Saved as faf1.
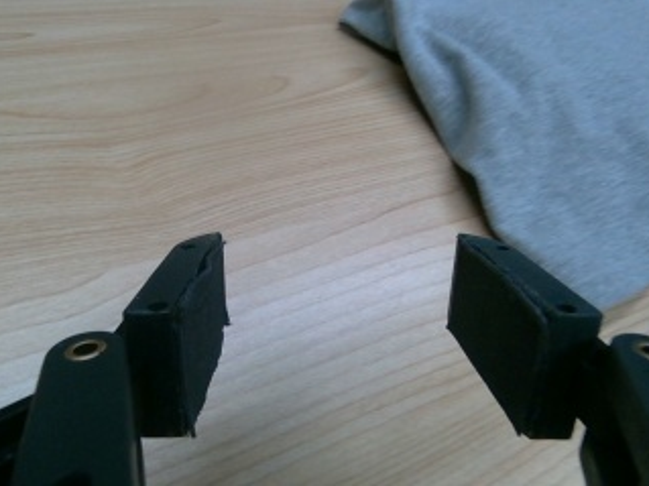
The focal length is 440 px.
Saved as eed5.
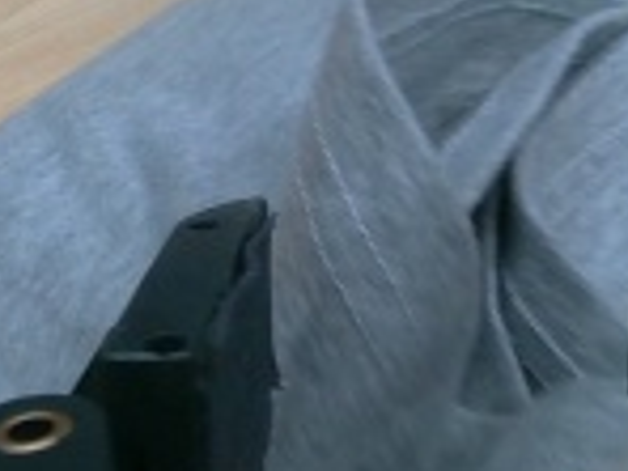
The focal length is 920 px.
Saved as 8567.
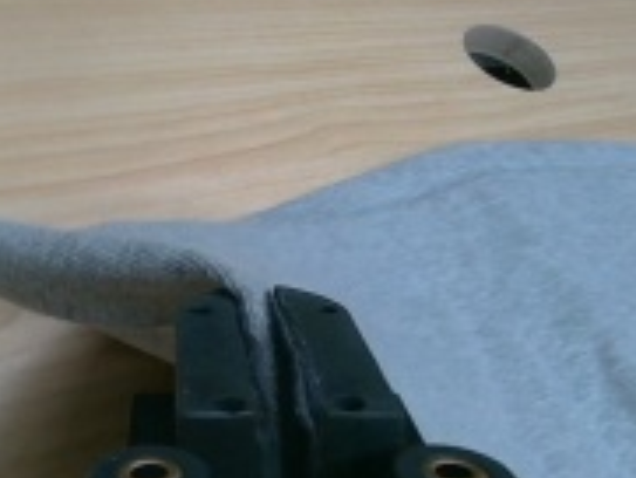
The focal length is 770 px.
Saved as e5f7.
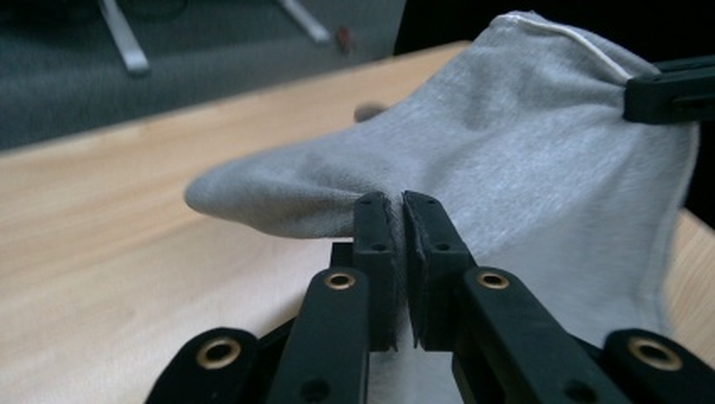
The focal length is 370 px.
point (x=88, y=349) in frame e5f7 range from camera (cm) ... 22.5
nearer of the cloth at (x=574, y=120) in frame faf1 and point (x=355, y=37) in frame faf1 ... cloth at (x=574, y=120) in frame faf1
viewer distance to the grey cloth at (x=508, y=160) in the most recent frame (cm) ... 15.1
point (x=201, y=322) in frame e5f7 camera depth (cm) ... 24.7
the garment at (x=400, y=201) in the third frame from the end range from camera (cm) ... 12.7
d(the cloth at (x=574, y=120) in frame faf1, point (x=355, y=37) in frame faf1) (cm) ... 13.4
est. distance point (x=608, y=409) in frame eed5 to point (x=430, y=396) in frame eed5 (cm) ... 2.8
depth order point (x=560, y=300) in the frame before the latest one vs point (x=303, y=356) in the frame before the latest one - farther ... point (x=560, y=300) in the frame before the latest one
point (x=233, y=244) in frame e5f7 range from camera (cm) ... 28.4
